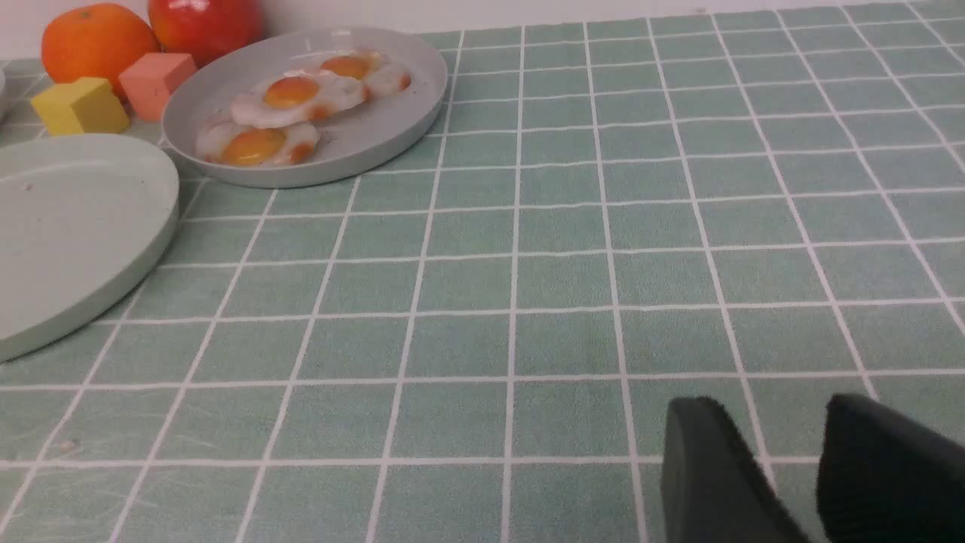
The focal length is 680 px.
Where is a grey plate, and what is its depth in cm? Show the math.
Pixel: (373, 130)
Edge pixels: (163, 132), (445, 85)
Size in pixels = √((445 − 163)² + (132 − 85)²) = 286 px
Real size ≈ 18.8 cm
Depth = focal length × real size ÷ size in pixels = 680 × 18.8 ÷ 286 = 44.7 cm
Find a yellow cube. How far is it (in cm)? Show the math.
Pixel: (78, 108)
Edge pixels: (79, 79), (81, 133)
Size in pixels = √((81 − 79)² + (133 − 79)²) = 54 px
Real size ≈ 3.9 cm
Depth = focal length × real size ÷ size in pixels = 680 × 3.9 ÷ 54 = 49.1 cm
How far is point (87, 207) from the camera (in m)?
0.42
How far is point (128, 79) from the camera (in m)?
0.48
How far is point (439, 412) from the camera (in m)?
0.29
